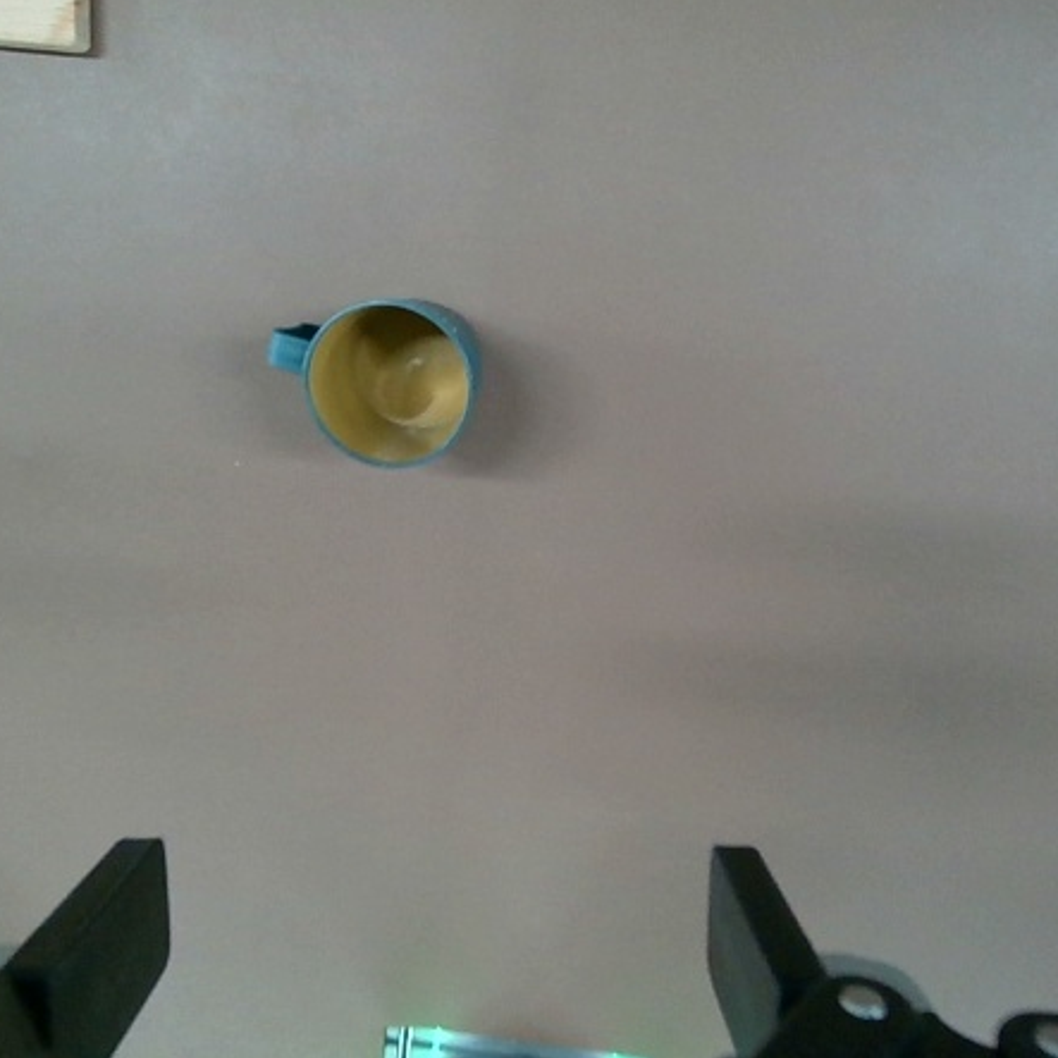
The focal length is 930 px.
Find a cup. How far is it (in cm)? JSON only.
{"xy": [388, 368], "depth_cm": 53.5}
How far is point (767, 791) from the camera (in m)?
0.60
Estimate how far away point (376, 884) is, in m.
0.64
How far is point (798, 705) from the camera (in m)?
0.58
